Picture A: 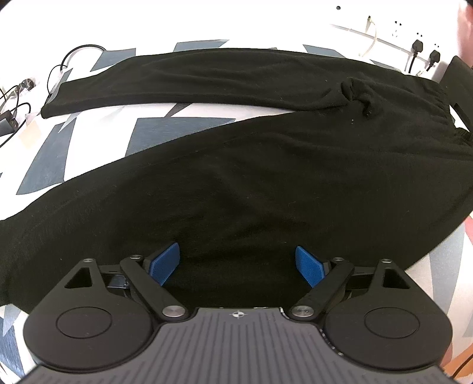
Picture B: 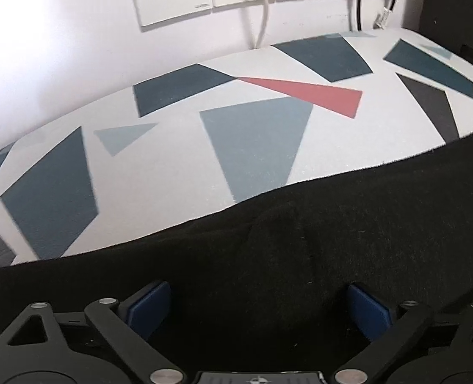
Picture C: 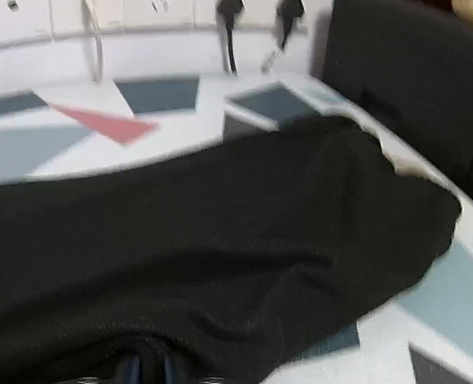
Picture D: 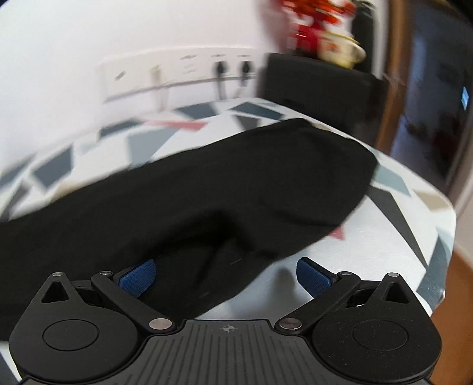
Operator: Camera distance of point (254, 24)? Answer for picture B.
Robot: 35.4 centimeters, roughly.
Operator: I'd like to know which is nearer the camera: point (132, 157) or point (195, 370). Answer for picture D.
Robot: Point (195, 370) is nearer the lens.
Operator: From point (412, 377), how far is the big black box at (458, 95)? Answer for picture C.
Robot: ~29.2 centimeters
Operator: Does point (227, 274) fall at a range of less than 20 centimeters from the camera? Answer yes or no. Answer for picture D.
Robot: Yes.
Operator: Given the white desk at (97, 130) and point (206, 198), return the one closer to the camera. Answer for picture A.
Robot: Point (206, 198) is in front.
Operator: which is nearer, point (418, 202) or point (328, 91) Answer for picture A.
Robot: That would be point (418, 202).
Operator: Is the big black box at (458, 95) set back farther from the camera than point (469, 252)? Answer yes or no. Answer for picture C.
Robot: Yes.
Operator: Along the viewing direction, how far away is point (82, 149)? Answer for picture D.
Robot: That's 34.0 centimeters.
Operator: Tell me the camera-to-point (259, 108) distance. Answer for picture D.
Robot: It's about 49.3 centimeters away.
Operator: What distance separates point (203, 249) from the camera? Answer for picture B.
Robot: Roughly 14.4 centimeters from the viewpoint.
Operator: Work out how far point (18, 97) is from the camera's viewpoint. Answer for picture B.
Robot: Somewhere near 28.1 centimeters.
